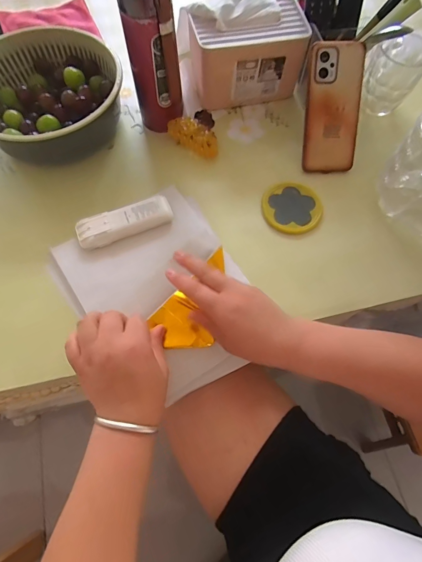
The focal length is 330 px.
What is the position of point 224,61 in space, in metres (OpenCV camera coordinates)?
(0.019, -0.315, 0.475)

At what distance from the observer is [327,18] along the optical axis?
1.636ft

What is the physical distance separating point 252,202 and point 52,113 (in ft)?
1.101

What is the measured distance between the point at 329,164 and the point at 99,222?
34.1 centimetres

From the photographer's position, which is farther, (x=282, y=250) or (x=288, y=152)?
(x=288, y=152)

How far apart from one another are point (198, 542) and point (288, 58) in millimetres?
978

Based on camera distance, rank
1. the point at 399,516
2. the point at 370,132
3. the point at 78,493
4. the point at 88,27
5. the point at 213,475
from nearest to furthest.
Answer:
the point at 78,493
the point at 213,475
the point at 399,516
the point at 370,132
the point at 88,27

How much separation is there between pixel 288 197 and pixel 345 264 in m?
0.124

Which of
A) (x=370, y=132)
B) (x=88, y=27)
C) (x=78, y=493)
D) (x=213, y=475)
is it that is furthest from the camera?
(x=88, y=27)

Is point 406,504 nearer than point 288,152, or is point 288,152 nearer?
point 288,152

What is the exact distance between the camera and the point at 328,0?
485mm

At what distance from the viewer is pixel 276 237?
458mm

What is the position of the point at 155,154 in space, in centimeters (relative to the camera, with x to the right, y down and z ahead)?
(-8.5, -19.6, 51.3)

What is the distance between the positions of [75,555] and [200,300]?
0.232 m

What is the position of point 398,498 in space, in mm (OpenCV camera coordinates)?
(436, 505, 770)

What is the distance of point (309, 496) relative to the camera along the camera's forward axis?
0.460 m

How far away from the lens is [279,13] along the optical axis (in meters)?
0.488

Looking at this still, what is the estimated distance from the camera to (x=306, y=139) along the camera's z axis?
0.487 m

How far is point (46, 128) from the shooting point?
1.656 feet

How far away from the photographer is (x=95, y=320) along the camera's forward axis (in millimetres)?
340

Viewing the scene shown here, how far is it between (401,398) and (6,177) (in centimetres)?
59.0

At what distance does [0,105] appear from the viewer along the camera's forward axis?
0.521m

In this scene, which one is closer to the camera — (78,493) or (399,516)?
(78,493)
